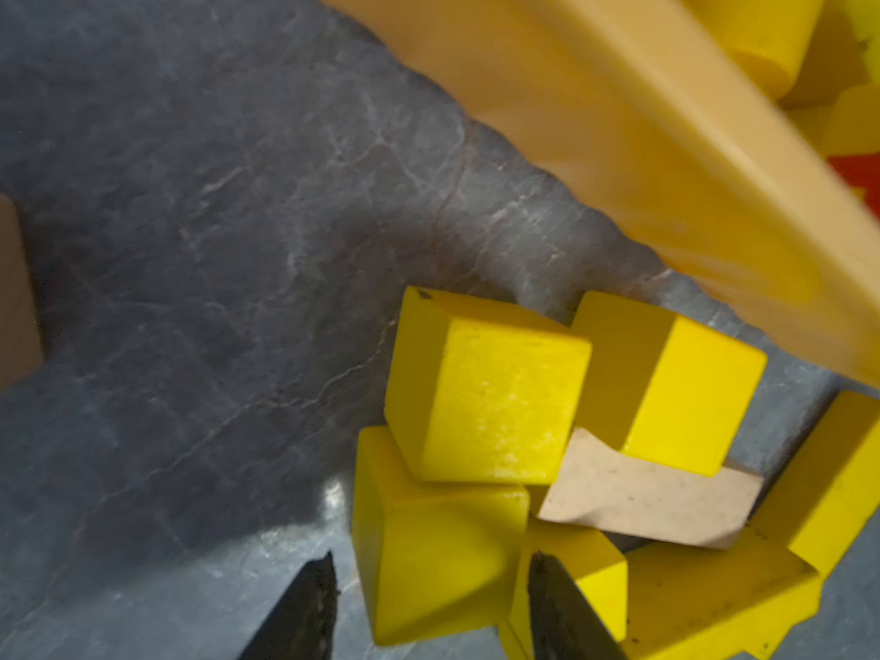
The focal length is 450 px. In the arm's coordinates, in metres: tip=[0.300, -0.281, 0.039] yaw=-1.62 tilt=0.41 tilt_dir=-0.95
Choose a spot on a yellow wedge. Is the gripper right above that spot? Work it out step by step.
Yellow wedge: pixel (428, 581)
Spot straight below the gripper: (423, 585)
Offset right in the image ≈ -0.001 m
Offset up in the image ≈ 0.008 m
Image right, in the arm's axes = (cos(yaw), sin(yaw)) = (cos(-1.62), sin(-1.62)) = (-0.049, -0.999)
Image up, in the arm's axes = (-sin(yaw), cos(yaw)) = (0.999, -0.049)
Move = offset right · image right + offset up · image up = -0.001 · (-0.049, -0.999) + 0.008 · (0.999, -0.049) = (0.008, 0.001) m
Goal = tip + move = (0.300, -0.281) + (0.008, 0.001) = (0.308, -0.280) m
Distance to move = √(0.008² + 0.001²) = 0.008 m
Lined up (within 0.02 m)? 0.008 < 0.02, so yes
